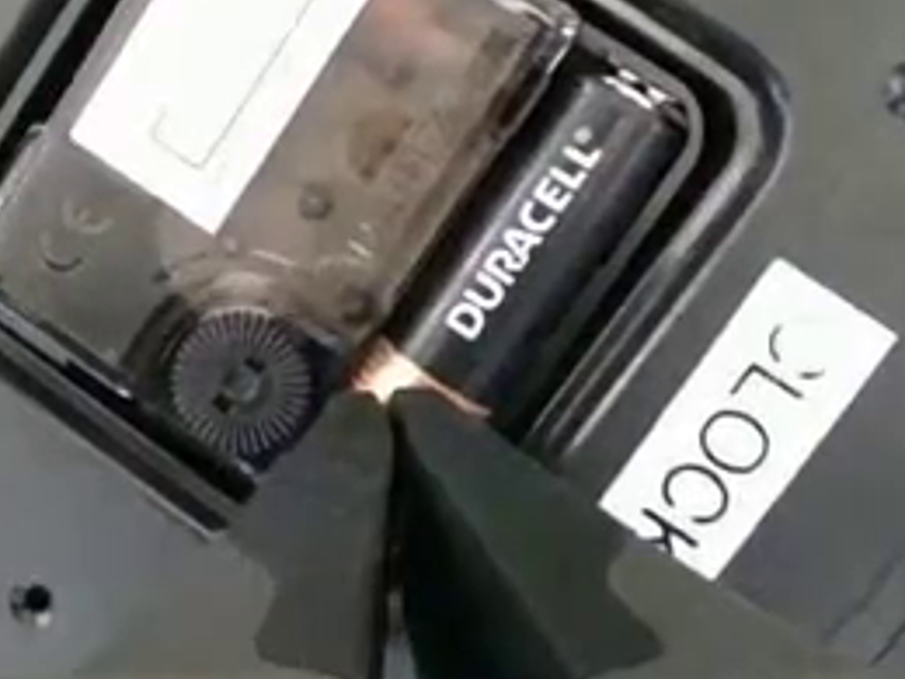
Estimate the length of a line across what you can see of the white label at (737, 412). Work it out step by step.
Real size ≈ 1.4 cm
Endpoints: (691, 379), (804, 461)
Size in the image = √((804 - 691)² + (461 - 379)²) = 140 px
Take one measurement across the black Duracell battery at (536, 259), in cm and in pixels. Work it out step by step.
Real size ≈ 1.3 cm
Endpoints: (471, 214), (583, 291)
Size in the image = √((583 - 471)² + (291 - 214)²) = 136 px
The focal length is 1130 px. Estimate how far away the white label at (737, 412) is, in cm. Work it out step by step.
Distance from the camera = focal length · real size / size in the image = 1130 · 1.4 / 140 = 11.3 cm
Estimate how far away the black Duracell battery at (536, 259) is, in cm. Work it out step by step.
Distance from the camera = focal length · real size / size in the image = 1130 · 1.3 / 136 = 10.8 cm
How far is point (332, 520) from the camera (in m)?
0.076
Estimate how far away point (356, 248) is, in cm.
11.1
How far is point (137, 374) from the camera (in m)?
0.115
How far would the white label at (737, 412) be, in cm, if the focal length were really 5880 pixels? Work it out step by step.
Distance from the camera = focal length · real size / size in the image = 5880 · 1.4 / 140 = 58.8 cm
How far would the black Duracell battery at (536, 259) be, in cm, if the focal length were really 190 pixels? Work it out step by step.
Distance from the camera = focal length · real size / size in the image = 190 · 1.3 / 136 = 1.8 cm
